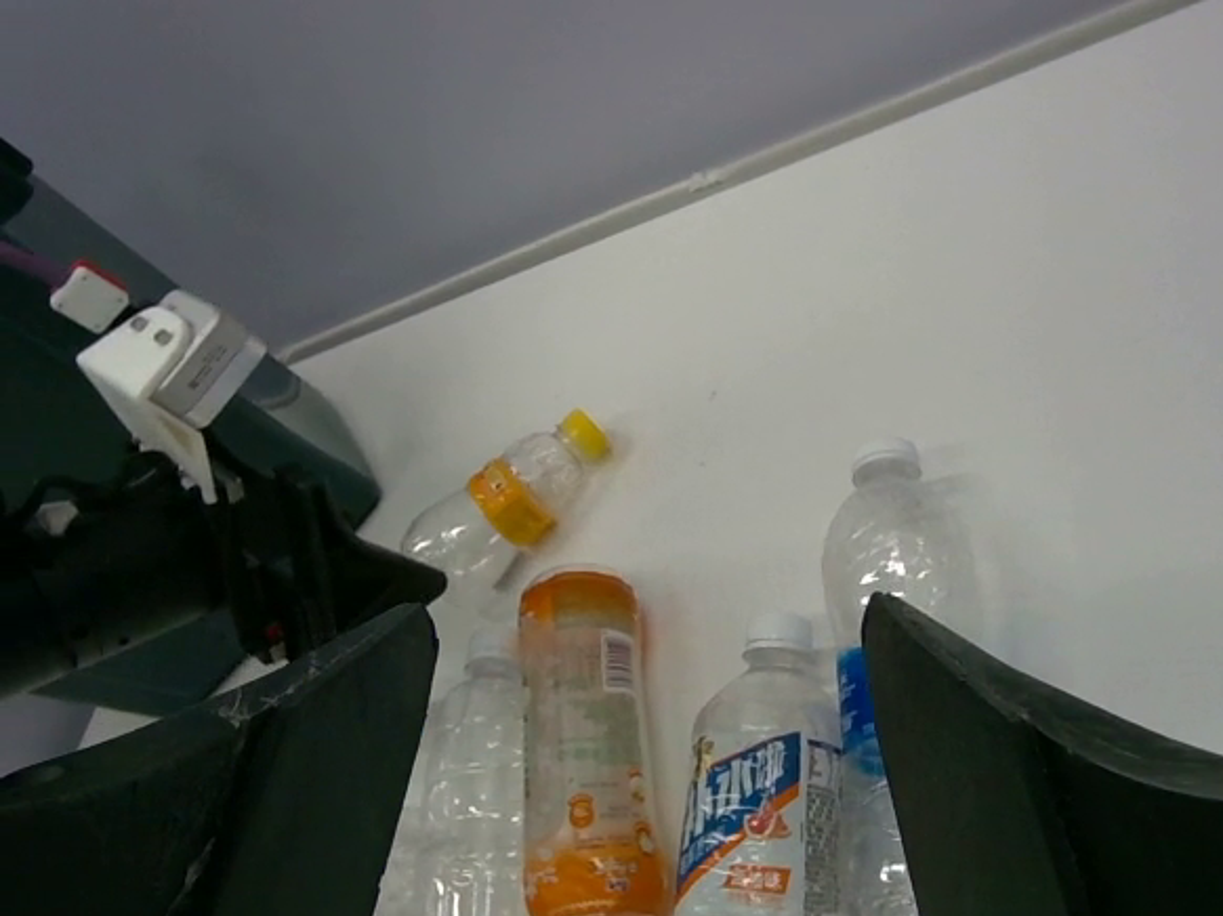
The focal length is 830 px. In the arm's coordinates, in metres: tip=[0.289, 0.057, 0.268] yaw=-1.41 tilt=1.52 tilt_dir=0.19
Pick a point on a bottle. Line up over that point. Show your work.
Bottle: at (595, 870)
Where the gripper would land: (996, 878)
Error right in the picture ≈ -0.150 m
Error up in the picture ≈ 0.011 m
Picture right, in the arm's axes = (cos(yaw), sin(yaw)) = (cos(-1.41), sin(-1.41)) = (0.160, -0.987)
Picture up, in the arm's axes = (-sin(yaw), cos(yaw)) = (0.987, 0.160)
Move = error right × picture right + error up × picture up = -0.150 × (0.160, -0.987) + 0.011 × (0.987, 0.160) = (-0.013, 0.150) m
Target = tip + move = (0.289, 0.057) + (-0.013, 0.150) = (0.276, 0.207) m
Distance to move = √((-0.013)² + 0.150²) = 0.151 m
Lined up before moving (within 0.02 m)? 0.151 ≥ 0.02, so no
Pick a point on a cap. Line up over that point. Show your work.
Cap: at (581, 431)
Where the gripper would land: (996, 878)
Error right in the picture ≈ -0.186 m
Error up in the picture ≈ 0.280 m
Picture right, in the arm's axes = (cos(yaw), sin(yaw)) = (cos(-1.41), sin(-1.41)) = (0.160, -0.987)
Picture up, in the arm's axes = (-sin(yaw), cos(yaw)) = (0.987, 0.160)
Move = error right × picture right + error up × picture up = -0.186 × (0.160, -0.987) + 0.280 × (0.987, 0.160) = (0.247, 0.228) m
Target = tip + move = (0.289, 0.057) + (0.247, 0.228) = (0.536, 0.285) m
Distance to move = √(0.247² + 0.228²) = 0.336 m
Lined up before moving (within 0.02 m)? 0.336 ≥ 0.02, so no
